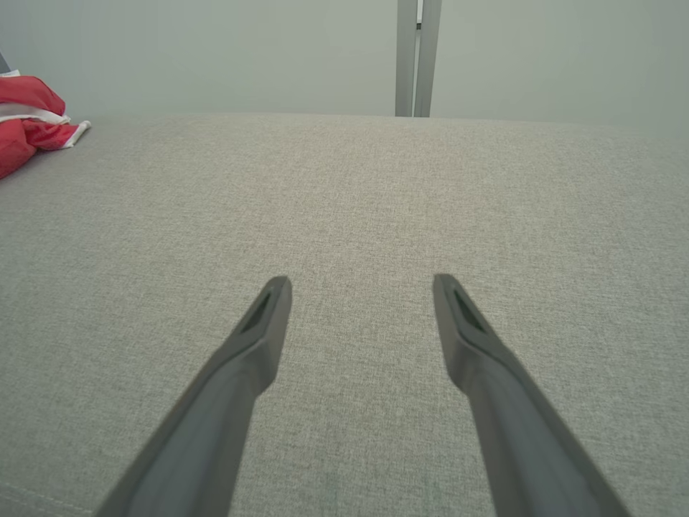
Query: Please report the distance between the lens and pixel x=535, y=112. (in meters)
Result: Roughly 0.707 meters.
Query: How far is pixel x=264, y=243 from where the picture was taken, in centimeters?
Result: Roughly 28.2 centimeters.
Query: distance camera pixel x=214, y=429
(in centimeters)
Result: Roughly 6.3 centimeters.
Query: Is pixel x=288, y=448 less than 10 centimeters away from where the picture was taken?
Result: No.
